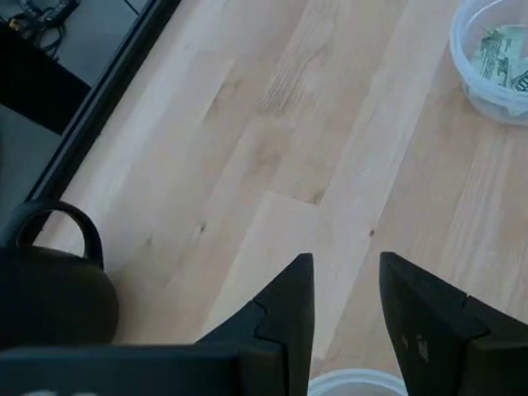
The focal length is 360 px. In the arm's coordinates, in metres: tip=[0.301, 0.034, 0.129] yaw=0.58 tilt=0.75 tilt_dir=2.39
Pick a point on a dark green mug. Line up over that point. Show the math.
Dark green mug: pixel (35, 292)
Where the gripper would land: (373, 305)
Error right in the picture ≈ -0.200 m
Error up in the picture ≈ 0.005 m
Picture right, in the arm's axes = (cos(yaw), sin(yaw)) = (cos(0.58), sin(0.58)) = (0.836, 0.548)
Picture up, in the arm's axes = (-sin(yaw), cos(yaw)) = (-0.548, 0.836)
Move = error right × picture right + error up × picture up = -0.200 × (0.836, 0.548) + 0.005 × (-0.548, 0.836) = (-0.170, -0.105) m
Target = tip + move = (0.301, 0.034) + (-0.170, -0.105) = (0.131, -0.071) m
Distance to move = √((-0.170)² + (-0.105)²) = 0.200 m
Lined up already (within 0.02 m)? 0.200 ≥ 0.02, so no
